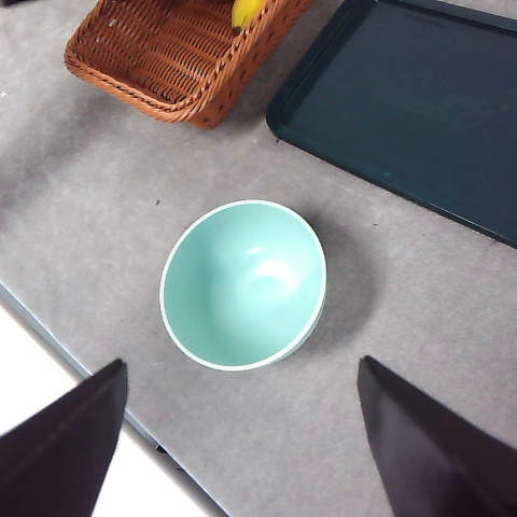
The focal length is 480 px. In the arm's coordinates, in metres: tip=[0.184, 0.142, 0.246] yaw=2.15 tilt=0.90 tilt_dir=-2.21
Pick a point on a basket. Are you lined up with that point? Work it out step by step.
Basket: pixel (169, 56)
Where the gripper would land if lowered straight down: (379, 446)
Gap right in the picture ~ -0.160 m
Gap up in the picture ~ 0.371 m
Picture right, in the arm's axes = (cos(yaw), sin(yaw)) = (cos(2.15), sin(2.15)) = (-0.547, 0.837)
Picture up, in the arm's axes = (-sin(yaw), cos(yaw)) = (-0.837, -0.547)
Move = gap right * picture right + gap up * picture up = -0.160 * (-0.547, 0.837) + 0.371 * (-0.837, -0.547) = (-0.223, -0.337) m
Target = tip + move = (0.184, 0.142) + (-0.223, -0.337) = (-0.039, -0.195) m
Length of the move = sqrt((-0.223)**2 + (-0.337)**2) = 0.404 m
Lined up (within 0.02 m)? 0.404 >= 0.02, so no
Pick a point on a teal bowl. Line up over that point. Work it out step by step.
Teal bowl: pixel (243, 280)
Where the gripper would land if lowered straight down: (379, 446)
Gap right in the picture ~ -0.087 m
Gap up in the picture ~ 0.121 m
Picture right, in the arm's axes = (cos(yaw), sin(yaw)) = (cos(2.15), sin(2.15)) = (-0.547, 0.837)
Picture up, in the arm's axes = (-sin(yaw), cos(yaw)) = (-0.837, -0.547)
Move = gap right * picture right + gap up * picture up = -0.087 * (-0.547, 0.837) + 0.121 * (-0.837, -0.547) = (-0.054, -0.139) m
Target = tip + move = (0.184, 0.142) + (-0.054, -0.139) = (0.130, 0.003) m
Length of the move = sqrt((-0.054)**2 + (-0.139)**2) = 0.149 m
Lined up already (within 0.02 m)? 0.149 >= 0.02, so no
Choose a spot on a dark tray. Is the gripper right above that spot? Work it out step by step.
Dark tray: pixel (439, 101)
Where the gripper would land if lowered straight down: (379, 446)
Gap right in the picture ~ 0.076 m
Gap up in the picture ~ 0.243 m
Picture right, in the arm's axes = (cos(yaw), sin(yaw)) = (cos(2.15), sin(2.15)) = (-0.547, 0.837)
Picture up, in the arm's axes = (-sin(yaw), cos(yaw)) = (-0.837, -0.547)
Move = gap right * picture right + gap up * picture up = 0.076 * (-0.547, 0.837) + 0.243 * (-0.837, -0.547) = (-0.245, -0.069) m
Target = tip + move = (0.184, 0.142) + (-0.245, -0.069) = (-0.061, 0.073) m
Length of the move = sqrt((-0.245)**2 + (-0.069)**2) = 0.255 m
Lined up (within 0.02 m)? 0.255 >= 0.02, so no
